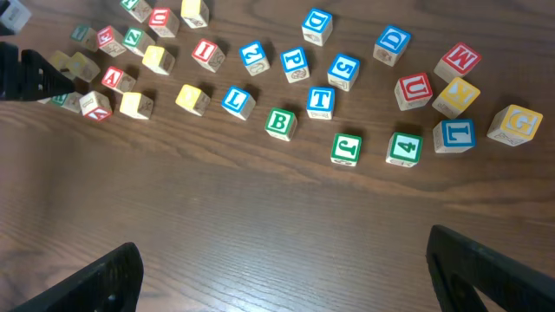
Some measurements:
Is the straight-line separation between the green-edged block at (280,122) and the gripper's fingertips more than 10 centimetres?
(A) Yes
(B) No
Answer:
(A)
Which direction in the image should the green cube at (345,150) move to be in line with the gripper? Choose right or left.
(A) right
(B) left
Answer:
(B)
